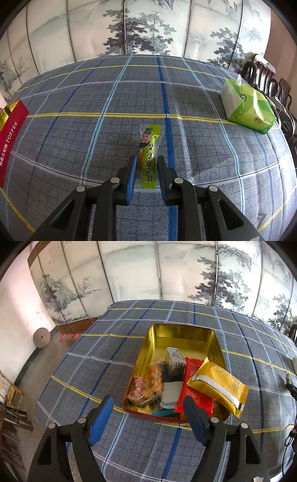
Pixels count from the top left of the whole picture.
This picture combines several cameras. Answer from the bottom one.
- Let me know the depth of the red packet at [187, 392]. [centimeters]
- approximately 16.0 centimeters
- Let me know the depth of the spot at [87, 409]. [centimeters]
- approximately 21.6 centimeters
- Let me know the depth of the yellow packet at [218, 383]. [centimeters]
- approximately 14.1 centimeters
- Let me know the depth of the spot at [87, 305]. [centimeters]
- approximately 111.3 centimeters
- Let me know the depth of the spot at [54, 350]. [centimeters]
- approximately 157.2 centimeters
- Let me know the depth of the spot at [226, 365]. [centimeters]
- approximately 24.2 centimeters
